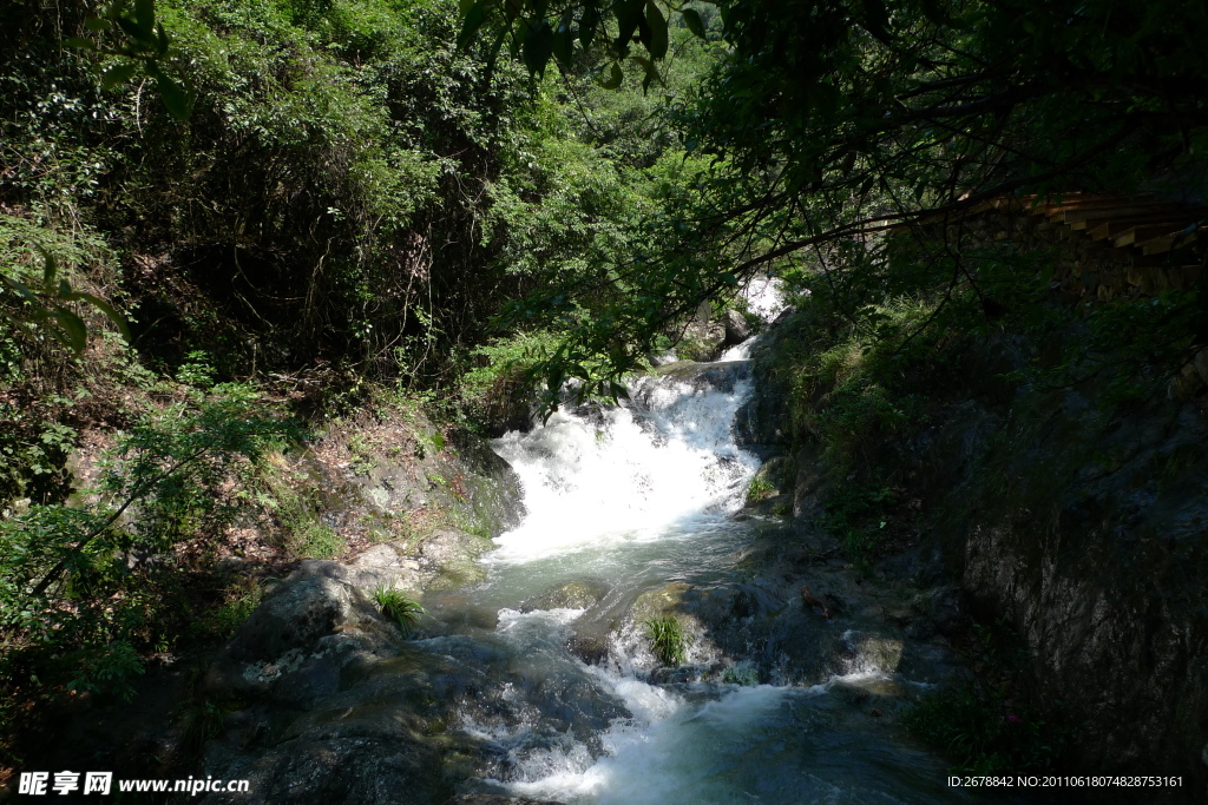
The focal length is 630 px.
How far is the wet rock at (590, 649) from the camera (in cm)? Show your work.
Edges: (566, 646), (608, 654)
True size: about 37.8 cm
Size in pixels = sqrt((608 - 566)^2 + (654 - 646)^2) = 43 px
Depth = focal length * true size / size in pixels = 630 * 37.8 / 43 = 553.8 cm
